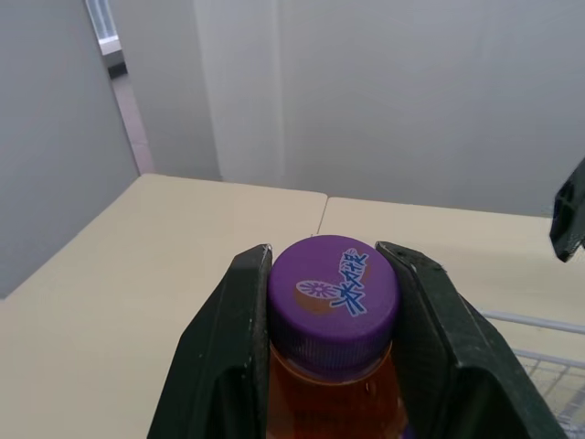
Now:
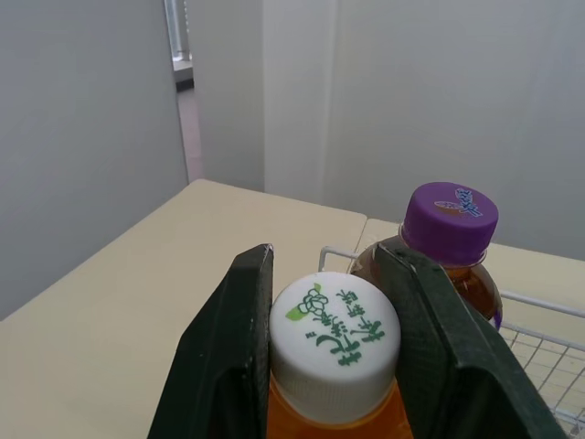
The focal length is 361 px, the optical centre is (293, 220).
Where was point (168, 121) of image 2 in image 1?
[105, 111]
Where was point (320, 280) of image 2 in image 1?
moved
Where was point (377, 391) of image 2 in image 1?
on the gripper
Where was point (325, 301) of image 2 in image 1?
moved
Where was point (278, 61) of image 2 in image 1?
[216, 35]
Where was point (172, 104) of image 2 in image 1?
[106, 92]
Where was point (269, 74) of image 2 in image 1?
[207, 50]
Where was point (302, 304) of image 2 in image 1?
moved
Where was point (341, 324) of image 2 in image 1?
moved
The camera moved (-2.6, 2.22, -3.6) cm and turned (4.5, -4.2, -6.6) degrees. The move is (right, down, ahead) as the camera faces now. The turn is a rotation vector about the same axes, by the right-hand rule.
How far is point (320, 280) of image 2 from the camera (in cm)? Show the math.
Same point in image 1: it moved, so can't triangulate
Estimated depth: about 8.8 cm
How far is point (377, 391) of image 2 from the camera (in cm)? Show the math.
Same point in image 1: it moves with the camera, so can't triangulate
Estimated depth: about 7.7 cm
